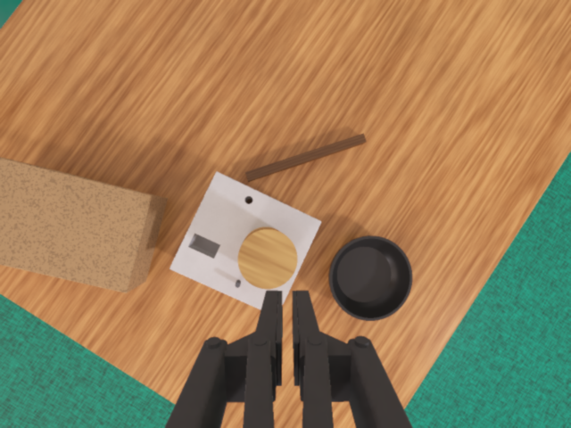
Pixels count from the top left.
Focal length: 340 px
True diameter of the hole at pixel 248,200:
0.7 cm
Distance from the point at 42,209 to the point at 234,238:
15.8 cm
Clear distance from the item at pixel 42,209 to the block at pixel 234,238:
2.8 cm
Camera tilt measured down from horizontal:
85°
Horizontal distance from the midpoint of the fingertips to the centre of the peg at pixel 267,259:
1.3 cm
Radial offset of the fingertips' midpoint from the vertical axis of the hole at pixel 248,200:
5.9 cm
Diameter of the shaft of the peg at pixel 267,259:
4.2 cm
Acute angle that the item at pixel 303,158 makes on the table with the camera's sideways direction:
19°
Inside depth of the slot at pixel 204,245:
2.4 cm
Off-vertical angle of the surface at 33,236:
90°
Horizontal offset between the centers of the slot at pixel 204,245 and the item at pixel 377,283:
15.9 cm
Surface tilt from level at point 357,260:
0°
